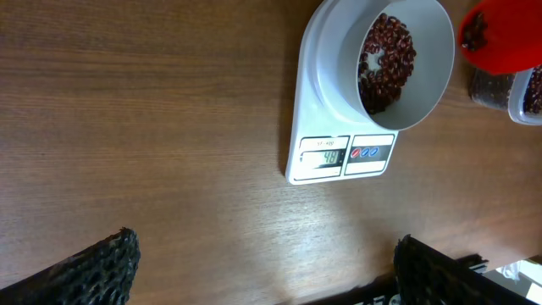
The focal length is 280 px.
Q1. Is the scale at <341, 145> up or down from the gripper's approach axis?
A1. Move down.

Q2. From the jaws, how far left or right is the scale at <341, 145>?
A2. Around 8.4 cm to the right.

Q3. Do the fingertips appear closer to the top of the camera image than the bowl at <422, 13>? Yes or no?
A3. No.

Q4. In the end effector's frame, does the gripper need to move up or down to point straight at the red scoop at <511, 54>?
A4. It's up.

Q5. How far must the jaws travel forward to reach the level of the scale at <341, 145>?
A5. 22.9 cm along the approach axis.

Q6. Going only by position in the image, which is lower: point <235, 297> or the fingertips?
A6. Point <235, 297> is lower in the image.

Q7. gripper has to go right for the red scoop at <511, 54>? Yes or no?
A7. yes

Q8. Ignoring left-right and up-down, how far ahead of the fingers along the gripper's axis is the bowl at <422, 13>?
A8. 21.9 cm from the fingertips.

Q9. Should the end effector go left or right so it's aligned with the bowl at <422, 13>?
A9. It's right for the bowl at <422, 13>.

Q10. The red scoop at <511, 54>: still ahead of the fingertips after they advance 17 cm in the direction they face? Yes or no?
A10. no

